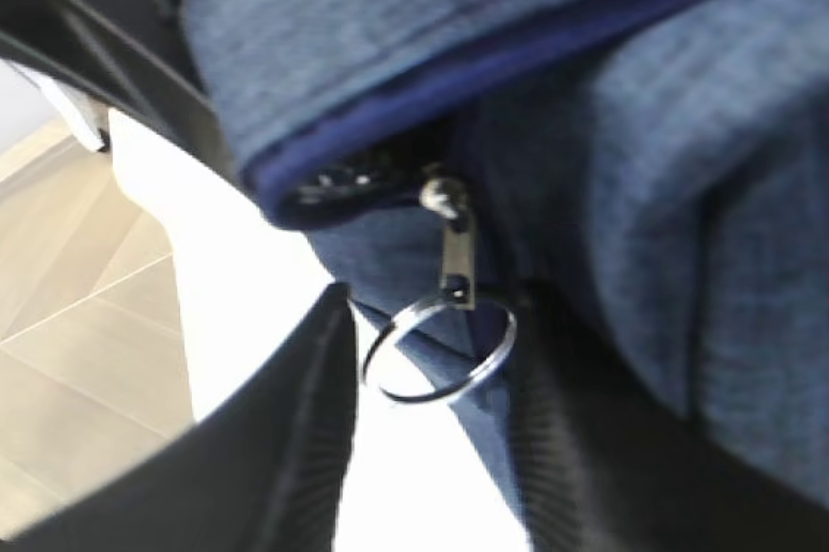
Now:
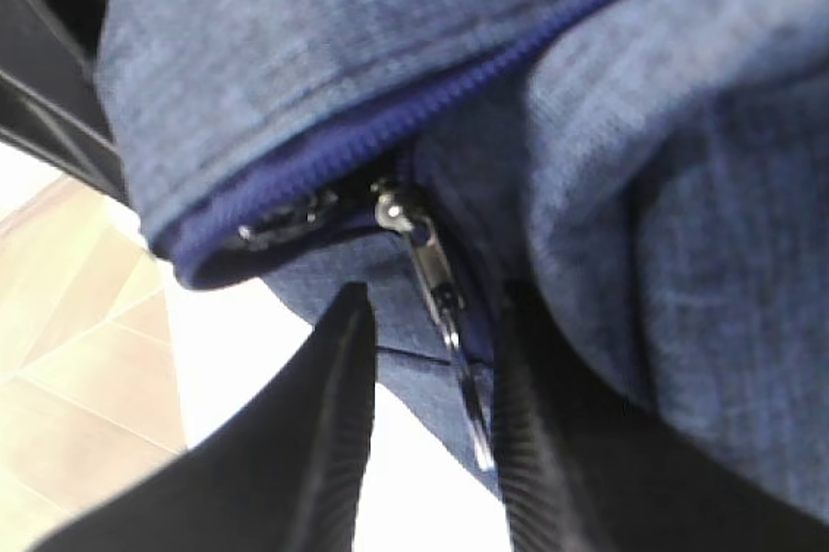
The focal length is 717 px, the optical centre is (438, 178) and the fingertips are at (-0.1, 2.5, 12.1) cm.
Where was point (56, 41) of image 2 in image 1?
out of view
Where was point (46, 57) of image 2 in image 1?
out of view
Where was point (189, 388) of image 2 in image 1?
[202, 353]
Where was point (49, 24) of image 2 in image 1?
out of view
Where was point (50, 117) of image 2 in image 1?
[113, 57]
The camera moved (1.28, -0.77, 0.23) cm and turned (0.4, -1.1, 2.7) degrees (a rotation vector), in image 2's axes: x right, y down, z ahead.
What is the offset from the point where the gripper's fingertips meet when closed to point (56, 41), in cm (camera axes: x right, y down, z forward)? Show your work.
In image 1: out of view, so can't triangulate
Depth ≈ 10.5 cm
Right of the camera = (x - centre x) * depth / focal length = (56 - 438) * 10.5 / 717 = -5.6 cm
Down from the camera = (y - centre y) * depth / focal length = (41 - 178) * 10.5 / 717 = -2.0 cm
From the fingertips = (right, down, depth) - fingertips = (-5.6, -2.0, 10.5) - (-0.1, 2.5, 12.1) = (-5.5, -4.5, -1.6) cm
Between the fingers? no
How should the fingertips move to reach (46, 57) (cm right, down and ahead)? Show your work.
In image 1: out of view, so can't triangulate
Depth ≈ 10.4 cm
Right of the camera = (x - centre x) * depth / focal length = (46 - 438) * 10.4 / 717 = -5.7 cm
Down from the camera = (y - centre y) * depth / focal length = (57 - 178) * 10.4 / 717 = -1.8 cm
From the fingertips = (right, down, depth) - fingertips = (-5.7, -1.8, 10.4) - (-0.1, 2.5, 12.1) = (-5.6, -4.3, -1.7) cm
Between the fingers? no
